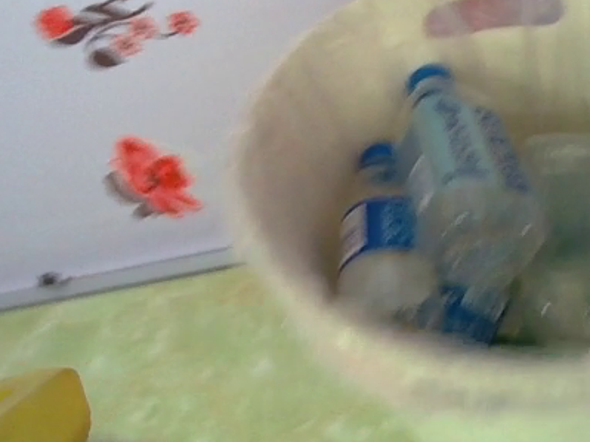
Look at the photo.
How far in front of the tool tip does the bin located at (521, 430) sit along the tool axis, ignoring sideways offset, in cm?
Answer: 11.3 cm
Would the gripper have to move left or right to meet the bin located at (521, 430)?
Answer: Right
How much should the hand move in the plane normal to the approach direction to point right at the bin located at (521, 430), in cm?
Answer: Right 6.9 cm, down 14.3 cm
